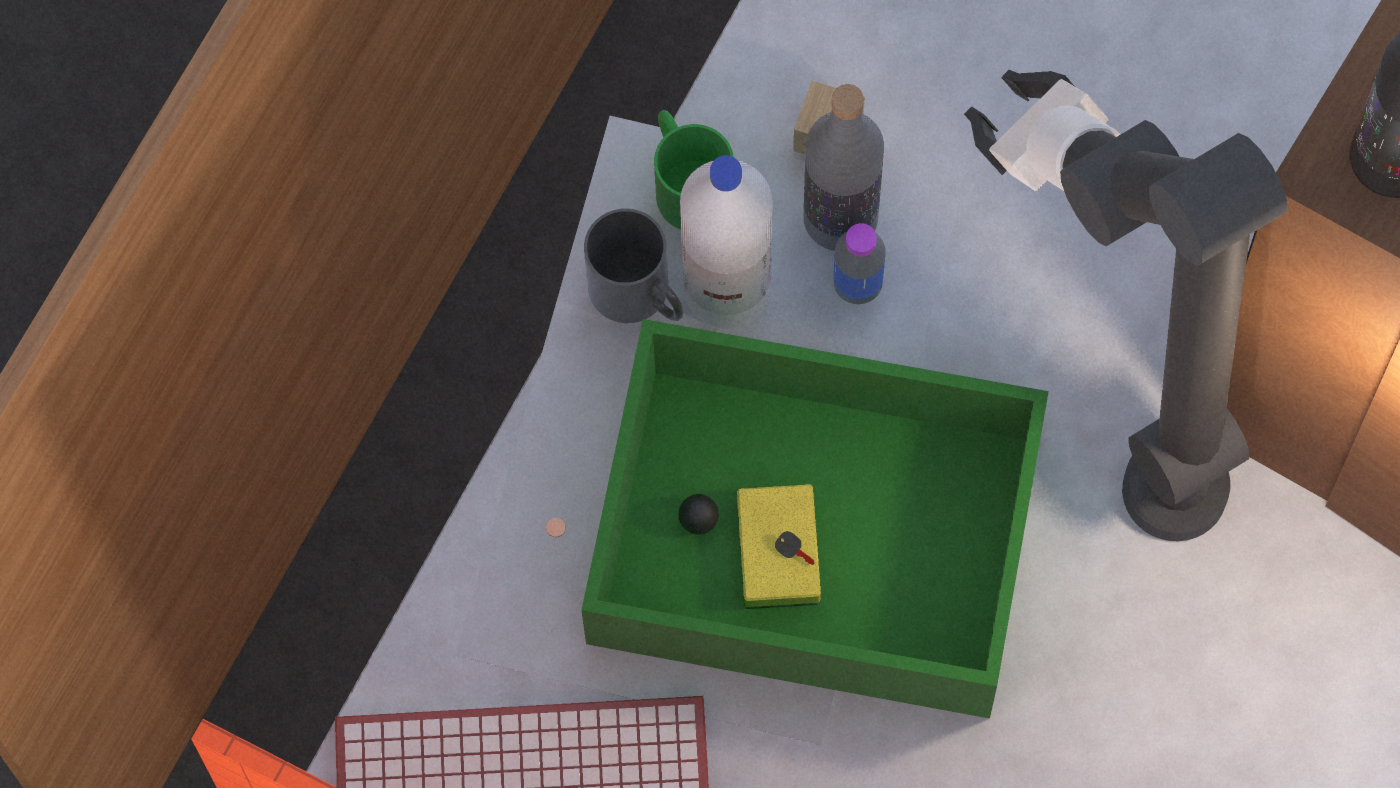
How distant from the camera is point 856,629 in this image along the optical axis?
3.963 metres

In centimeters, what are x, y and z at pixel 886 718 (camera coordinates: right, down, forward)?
(18.1, 31.5, 393.7)

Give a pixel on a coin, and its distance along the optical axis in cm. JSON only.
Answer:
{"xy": [555, 527], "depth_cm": 400.2}

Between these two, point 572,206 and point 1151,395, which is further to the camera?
point 572,206

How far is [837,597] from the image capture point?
13.038 ft

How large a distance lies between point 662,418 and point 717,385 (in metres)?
0.065

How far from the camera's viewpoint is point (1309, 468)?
3955mm

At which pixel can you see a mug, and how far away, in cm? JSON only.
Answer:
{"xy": [629, 267], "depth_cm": 408.9}

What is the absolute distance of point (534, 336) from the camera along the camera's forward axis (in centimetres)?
493.3

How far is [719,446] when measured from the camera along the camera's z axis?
4.026 meters

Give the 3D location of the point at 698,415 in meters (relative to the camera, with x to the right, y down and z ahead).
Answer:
(-0.001, 0.021, 4.037)

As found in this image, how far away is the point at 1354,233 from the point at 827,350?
77.2 cm

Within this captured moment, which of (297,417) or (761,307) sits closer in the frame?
(761,307)

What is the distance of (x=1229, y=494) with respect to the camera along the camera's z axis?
4.008m

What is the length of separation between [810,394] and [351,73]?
58.3cm

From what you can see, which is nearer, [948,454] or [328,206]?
[948,454]

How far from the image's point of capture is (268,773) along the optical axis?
348.1 centimetres

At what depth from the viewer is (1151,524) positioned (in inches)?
156.14

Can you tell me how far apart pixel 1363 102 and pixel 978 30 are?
30.54 inches
